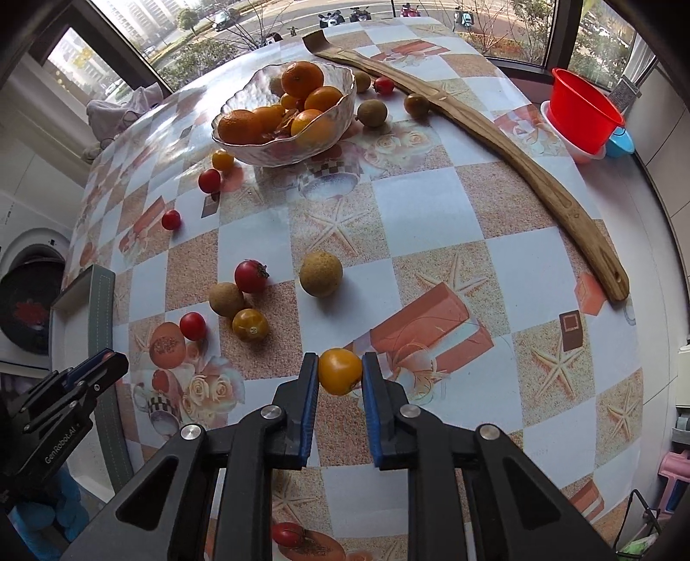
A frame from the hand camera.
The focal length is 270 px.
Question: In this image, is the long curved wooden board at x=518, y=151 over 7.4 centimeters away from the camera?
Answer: Yes.

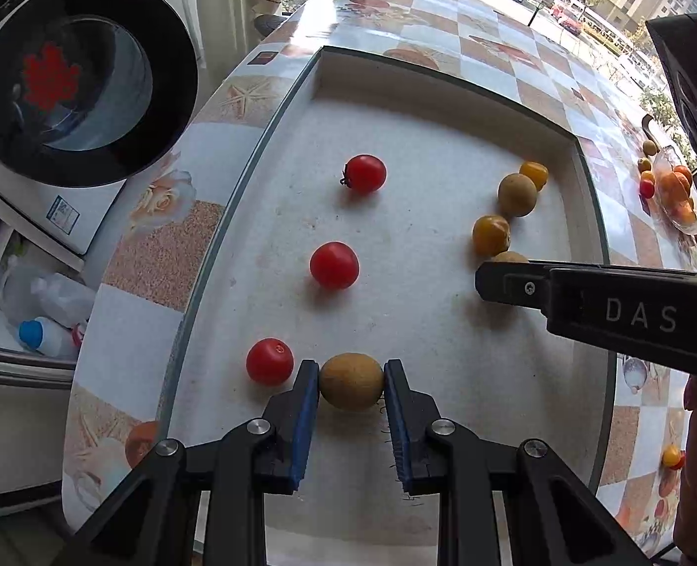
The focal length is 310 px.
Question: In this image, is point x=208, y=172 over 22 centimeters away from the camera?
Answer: No.

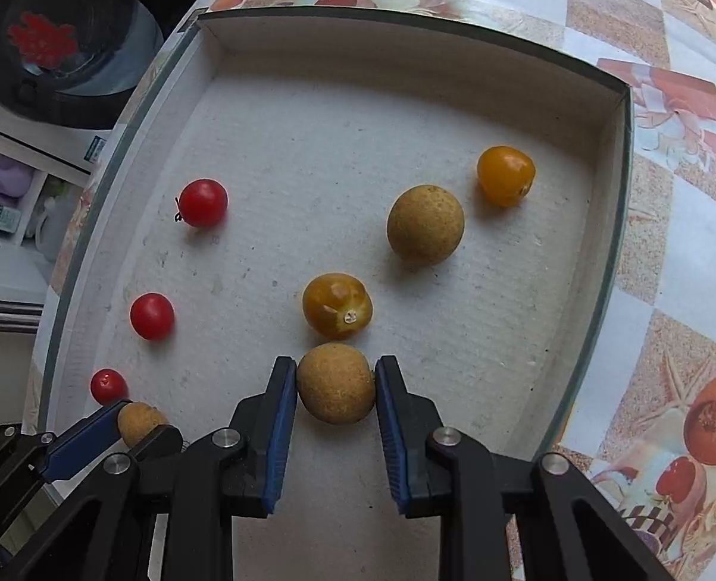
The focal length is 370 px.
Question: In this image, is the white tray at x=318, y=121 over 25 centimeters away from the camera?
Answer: No.

